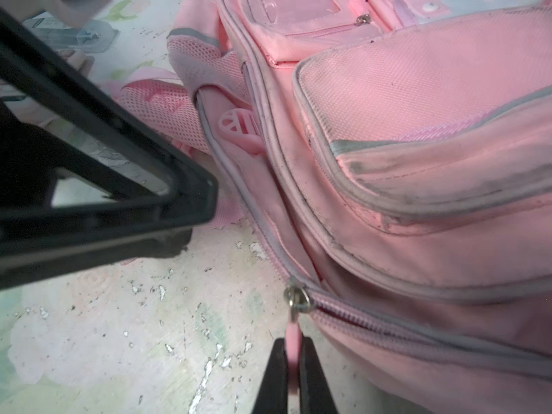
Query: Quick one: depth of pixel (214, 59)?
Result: Approximately 0.173 m
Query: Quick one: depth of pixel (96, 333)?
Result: Approximately 0.174 m
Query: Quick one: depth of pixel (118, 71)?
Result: Approximately 0.304 m
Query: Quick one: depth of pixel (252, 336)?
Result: Approximately 0.157 m
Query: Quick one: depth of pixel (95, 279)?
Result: Approximately 0.192 m
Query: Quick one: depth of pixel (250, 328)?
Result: Approximately 0.159 m
